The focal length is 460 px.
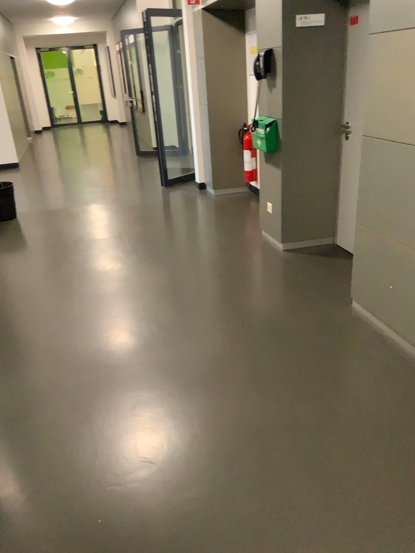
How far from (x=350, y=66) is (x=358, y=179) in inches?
47.7

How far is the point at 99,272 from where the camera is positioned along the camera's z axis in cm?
381

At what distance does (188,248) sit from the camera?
164 inches

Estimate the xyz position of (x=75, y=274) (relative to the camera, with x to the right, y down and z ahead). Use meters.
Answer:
(-1.09, 0.03, 3.81)

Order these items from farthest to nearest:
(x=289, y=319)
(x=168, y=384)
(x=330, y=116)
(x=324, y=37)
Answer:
1. (x=330, y=116)
2. (x=324, y=37)
3. (x=289, y=319)
4. (x=168, y=384)

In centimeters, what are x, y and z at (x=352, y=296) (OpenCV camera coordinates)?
(92, 16, 288)

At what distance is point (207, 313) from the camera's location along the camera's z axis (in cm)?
305

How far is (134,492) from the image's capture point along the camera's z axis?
1.77 m

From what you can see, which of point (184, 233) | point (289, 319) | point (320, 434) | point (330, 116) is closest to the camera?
point (320, 434)

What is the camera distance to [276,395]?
7.38 ft

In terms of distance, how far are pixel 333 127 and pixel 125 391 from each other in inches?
101

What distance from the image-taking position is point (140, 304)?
127 inches

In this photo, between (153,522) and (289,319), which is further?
(289,319)

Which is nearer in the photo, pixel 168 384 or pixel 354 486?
pixel 354 486

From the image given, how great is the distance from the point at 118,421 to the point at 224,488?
630 millimetres

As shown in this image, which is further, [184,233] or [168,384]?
[184,233]

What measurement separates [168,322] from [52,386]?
2.77 ft

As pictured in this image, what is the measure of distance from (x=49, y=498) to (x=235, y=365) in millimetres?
1121

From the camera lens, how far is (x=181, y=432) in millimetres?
2061

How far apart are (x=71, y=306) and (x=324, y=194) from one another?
2225 mm

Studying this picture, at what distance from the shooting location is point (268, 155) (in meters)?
3.78

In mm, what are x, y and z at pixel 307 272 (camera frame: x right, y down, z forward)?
(777, 13, 3545)

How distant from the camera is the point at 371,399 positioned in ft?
7.11
